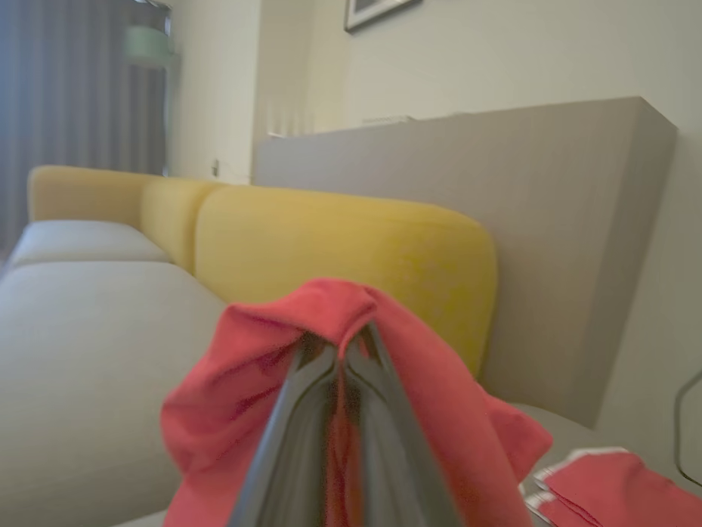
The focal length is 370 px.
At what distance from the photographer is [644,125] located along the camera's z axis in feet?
2.042

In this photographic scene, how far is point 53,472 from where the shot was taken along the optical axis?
1.246ft

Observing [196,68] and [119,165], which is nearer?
[196,68]

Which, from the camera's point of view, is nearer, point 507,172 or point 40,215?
point 507,172

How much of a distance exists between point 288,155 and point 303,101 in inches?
19.52

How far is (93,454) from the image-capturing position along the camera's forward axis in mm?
411

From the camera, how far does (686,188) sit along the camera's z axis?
0.730 m

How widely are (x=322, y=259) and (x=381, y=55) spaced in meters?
1.077

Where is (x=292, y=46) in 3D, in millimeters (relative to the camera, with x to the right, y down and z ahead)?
(-277, -1033, 1775)

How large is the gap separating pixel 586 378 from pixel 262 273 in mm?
748

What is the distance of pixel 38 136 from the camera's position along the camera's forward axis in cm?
268.7

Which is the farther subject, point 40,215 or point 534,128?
point 40,215

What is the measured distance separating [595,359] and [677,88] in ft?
1.876

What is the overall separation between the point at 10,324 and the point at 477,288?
91.6cm

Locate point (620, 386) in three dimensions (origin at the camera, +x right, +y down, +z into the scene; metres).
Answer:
(0.590, 0.270, 0.799)

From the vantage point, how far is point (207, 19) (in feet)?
7.418

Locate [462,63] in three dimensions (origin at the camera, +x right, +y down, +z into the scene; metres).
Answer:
(0.340, -0.614, 1.159)

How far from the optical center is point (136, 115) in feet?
10.061

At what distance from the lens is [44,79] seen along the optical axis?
2.656 metres

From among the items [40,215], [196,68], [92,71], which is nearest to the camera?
[40,215]

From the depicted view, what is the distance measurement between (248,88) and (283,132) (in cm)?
28.3

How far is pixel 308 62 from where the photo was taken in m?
1.835

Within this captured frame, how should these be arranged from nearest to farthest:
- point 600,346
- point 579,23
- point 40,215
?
point 600,346 → point 579,23 → point 40,215
